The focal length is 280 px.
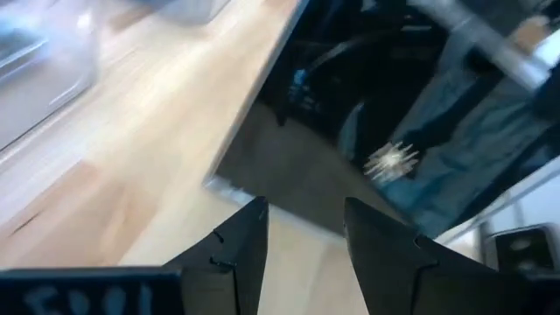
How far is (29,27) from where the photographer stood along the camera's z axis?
0.15m

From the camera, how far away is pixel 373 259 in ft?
0.26

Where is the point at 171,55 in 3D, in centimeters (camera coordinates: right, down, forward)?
(-7.5, -7.0, 18.9)

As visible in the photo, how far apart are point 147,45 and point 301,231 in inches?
6.09

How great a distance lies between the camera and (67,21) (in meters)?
0.17

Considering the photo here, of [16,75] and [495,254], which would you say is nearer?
[16,75]

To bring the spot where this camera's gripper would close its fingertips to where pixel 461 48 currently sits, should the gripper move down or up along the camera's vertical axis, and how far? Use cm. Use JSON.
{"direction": "up", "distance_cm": 6.1}

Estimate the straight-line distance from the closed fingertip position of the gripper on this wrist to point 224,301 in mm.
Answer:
62

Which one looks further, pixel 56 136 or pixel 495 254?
pixel 495 254

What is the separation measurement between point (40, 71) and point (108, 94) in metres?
0.03

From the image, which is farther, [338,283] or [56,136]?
[338,283]

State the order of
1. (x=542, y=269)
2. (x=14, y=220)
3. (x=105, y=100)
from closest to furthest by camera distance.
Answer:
1. (x=14, y=220)
2. (x=105, y=100)
3. (x=542, y=269)

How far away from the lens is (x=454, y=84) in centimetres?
11.2

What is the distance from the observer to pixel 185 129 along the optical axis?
0.549 ft

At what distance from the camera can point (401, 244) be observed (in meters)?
0.07

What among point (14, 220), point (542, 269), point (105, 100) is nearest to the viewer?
point (14, 220)

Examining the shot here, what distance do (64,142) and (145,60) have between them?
72 mm

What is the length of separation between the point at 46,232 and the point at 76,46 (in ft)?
0.35

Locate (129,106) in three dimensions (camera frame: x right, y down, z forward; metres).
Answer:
(-0.086, -0.030, 0.158)

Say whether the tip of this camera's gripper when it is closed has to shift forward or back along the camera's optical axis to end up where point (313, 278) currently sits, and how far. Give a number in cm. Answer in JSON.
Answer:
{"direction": "forward", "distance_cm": 5.0}

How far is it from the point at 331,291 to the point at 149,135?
13.5cm

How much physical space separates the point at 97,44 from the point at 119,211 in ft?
0.35

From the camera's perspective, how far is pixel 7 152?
0.398 feet

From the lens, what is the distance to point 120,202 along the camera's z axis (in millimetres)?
133

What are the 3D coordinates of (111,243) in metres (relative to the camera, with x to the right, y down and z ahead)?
(-0.075, 0.037, 0.124)

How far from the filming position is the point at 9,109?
5.07 inches

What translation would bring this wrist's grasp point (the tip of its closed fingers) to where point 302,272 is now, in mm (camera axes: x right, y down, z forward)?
(1, 44, 49)
